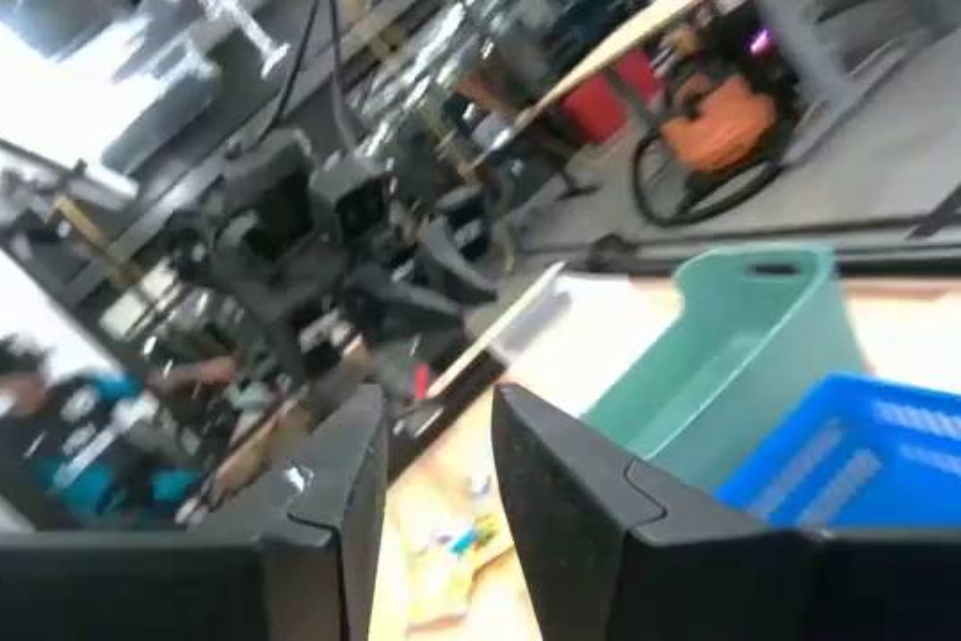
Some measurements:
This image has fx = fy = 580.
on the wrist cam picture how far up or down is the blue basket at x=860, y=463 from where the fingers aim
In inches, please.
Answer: Down 4.7 inches
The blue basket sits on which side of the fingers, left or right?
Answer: Right
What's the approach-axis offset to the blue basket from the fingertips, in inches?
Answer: Approx. 6.2 inches
